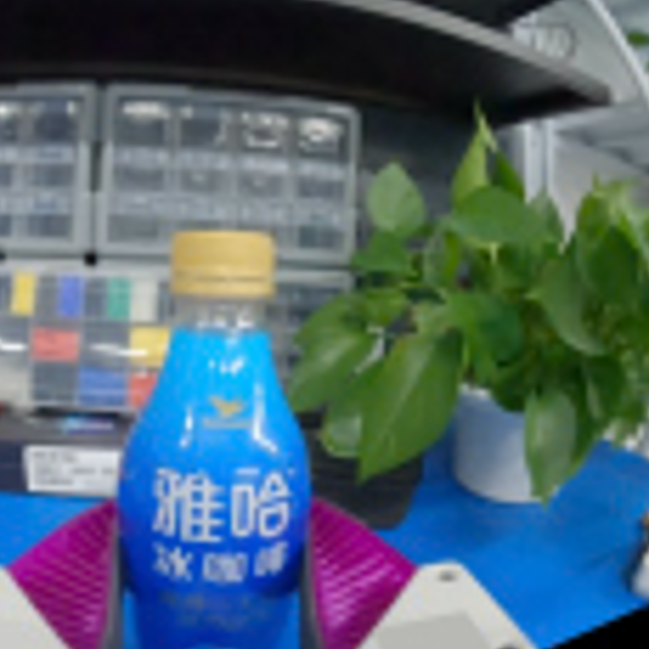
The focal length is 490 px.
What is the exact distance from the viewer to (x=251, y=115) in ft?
1.583

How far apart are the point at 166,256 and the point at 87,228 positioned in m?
0.087

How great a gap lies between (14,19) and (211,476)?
0.485m

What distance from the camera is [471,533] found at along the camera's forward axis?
383mm

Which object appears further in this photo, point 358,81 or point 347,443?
point 358,81

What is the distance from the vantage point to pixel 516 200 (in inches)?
13.32

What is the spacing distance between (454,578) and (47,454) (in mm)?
356

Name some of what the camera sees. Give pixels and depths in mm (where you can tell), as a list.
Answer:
- blue bottle (222, 522): 105 mm
- leafy green plant (533, 313)

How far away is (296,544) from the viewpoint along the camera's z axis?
0.117 m

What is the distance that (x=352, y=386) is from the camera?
340 millimetres

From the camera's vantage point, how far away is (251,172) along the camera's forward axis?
0.495 metres

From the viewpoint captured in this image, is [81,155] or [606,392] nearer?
[606,392]

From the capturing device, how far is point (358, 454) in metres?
0.327

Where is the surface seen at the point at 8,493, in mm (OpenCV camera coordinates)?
(-257, 150, 336)

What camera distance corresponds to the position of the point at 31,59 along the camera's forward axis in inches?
18.05

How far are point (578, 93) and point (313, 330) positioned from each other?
0.445 metres

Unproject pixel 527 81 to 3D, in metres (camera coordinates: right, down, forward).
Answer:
(0.266, -0.282, 0.510)

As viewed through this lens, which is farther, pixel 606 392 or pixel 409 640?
pixel 606 392
